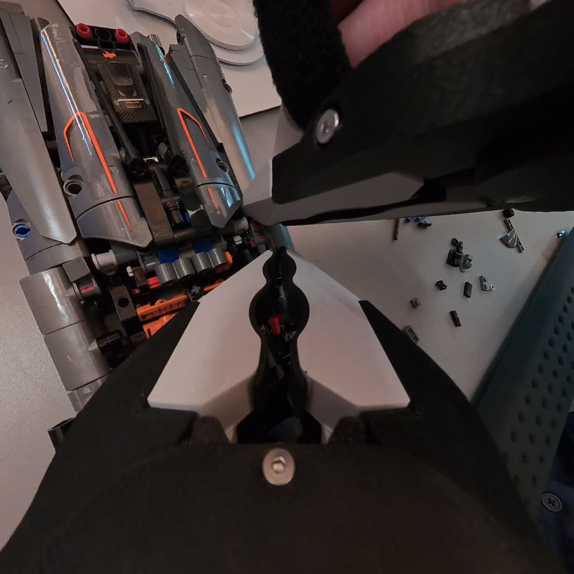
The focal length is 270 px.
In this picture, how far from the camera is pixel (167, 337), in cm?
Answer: 8.0 cm
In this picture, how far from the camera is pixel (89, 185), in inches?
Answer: 4.1 in
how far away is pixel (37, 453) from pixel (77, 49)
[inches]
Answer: 7.3 in
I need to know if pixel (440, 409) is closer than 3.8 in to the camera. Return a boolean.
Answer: true
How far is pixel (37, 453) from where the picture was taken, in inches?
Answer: 5.2 in
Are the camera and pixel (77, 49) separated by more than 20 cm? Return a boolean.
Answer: false
